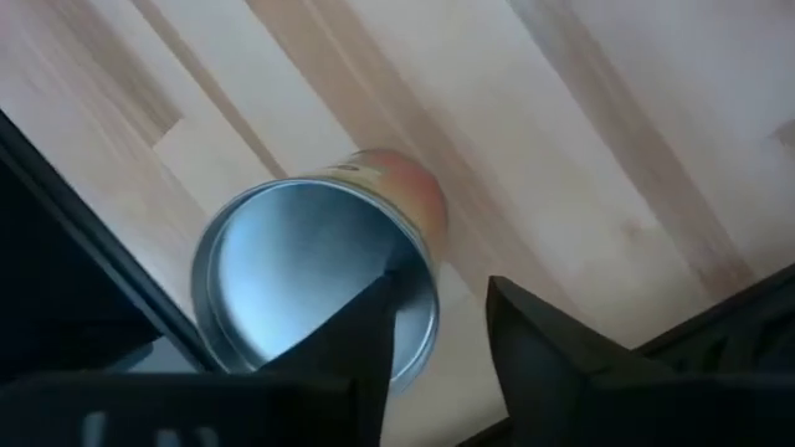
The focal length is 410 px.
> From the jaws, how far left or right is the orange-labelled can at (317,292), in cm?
Roughly 3.1 cm left.
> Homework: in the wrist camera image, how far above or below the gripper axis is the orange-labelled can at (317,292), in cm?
It's 0.6 cm up.
